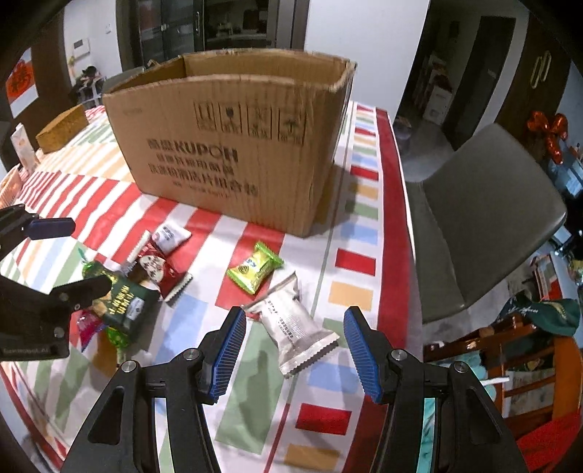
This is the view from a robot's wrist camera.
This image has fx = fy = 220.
The spot at x=361, y=406 is how far from the camera? Report lengths in inches.
Answer: 5.6
What's the camera depth reading for the spot at x=200, y=141? Report lengths in inches.
Answer: 5.9
Would you say the spot at x=418, y=94 sits under 200 inches away from the camera?
Answer: yes
